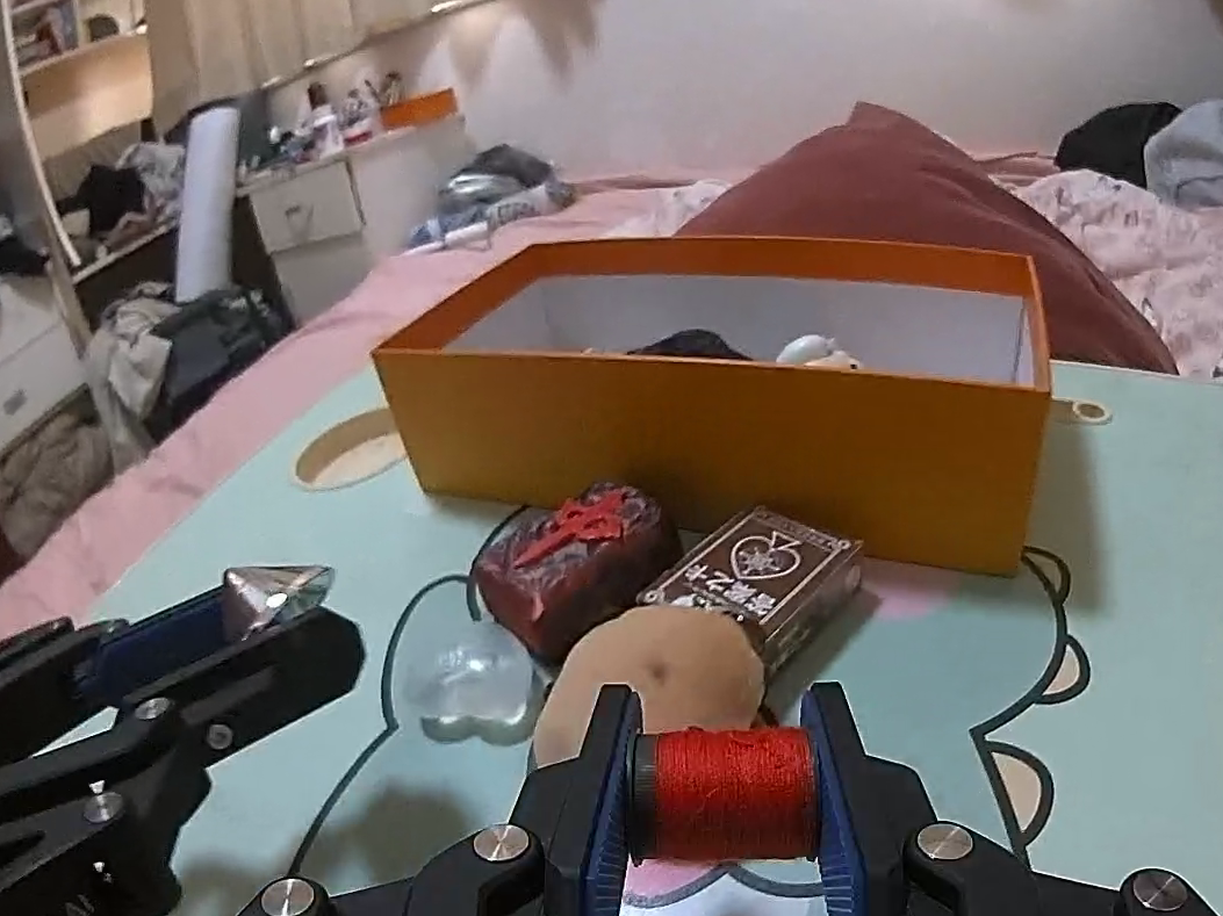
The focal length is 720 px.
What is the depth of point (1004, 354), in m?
0.288
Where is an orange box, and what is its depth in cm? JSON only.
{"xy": [517, 396], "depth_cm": 23.4}
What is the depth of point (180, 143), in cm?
151.9
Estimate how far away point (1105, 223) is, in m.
0.819
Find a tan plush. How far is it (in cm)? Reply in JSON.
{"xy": [691, 663], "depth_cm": 15.8}
